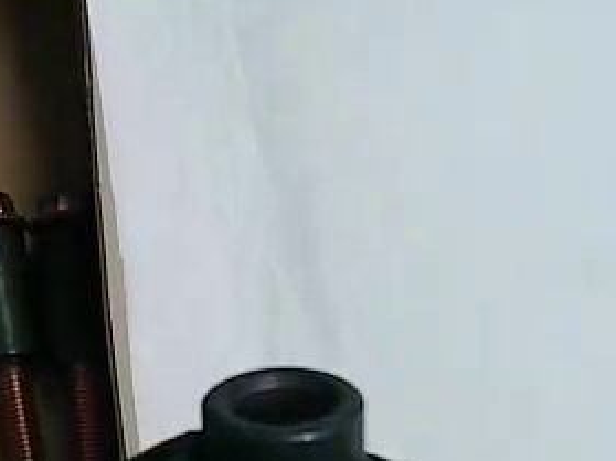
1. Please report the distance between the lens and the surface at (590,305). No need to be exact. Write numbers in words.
twenty-six centimetres
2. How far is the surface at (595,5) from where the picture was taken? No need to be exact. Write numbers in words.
twenty-eight centimetres
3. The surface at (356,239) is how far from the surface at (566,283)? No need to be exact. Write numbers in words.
six centimetres
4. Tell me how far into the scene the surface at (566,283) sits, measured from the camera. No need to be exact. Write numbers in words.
twenty-six centimetres
